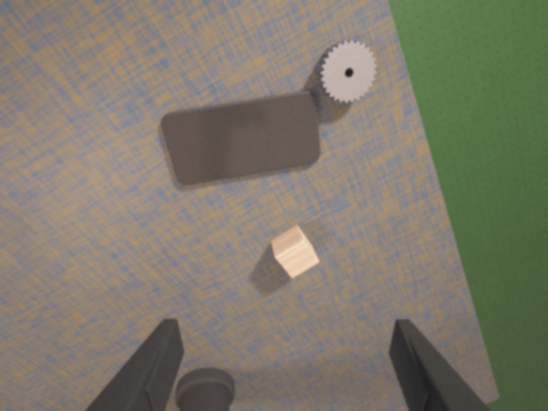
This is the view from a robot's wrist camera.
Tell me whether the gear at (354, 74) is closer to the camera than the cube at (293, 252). yes
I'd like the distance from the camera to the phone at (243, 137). 31.7 centimetres
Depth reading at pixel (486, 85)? 108.9 centimetres
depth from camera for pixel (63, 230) 34.1 centimetres
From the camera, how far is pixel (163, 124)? 30.0 centimetres
